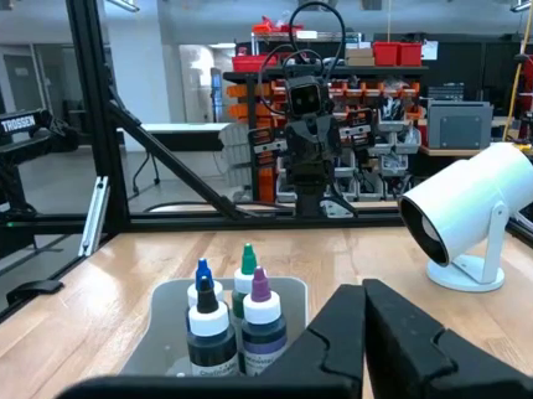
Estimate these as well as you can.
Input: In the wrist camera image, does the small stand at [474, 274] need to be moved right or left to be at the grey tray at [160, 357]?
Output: Left
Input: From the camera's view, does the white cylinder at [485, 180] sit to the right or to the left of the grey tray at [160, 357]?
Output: Right
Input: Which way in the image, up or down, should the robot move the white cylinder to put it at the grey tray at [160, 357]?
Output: Down
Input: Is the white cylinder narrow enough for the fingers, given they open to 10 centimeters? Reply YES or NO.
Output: YES
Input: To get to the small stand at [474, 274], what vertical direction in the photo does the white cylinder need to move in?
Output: Down
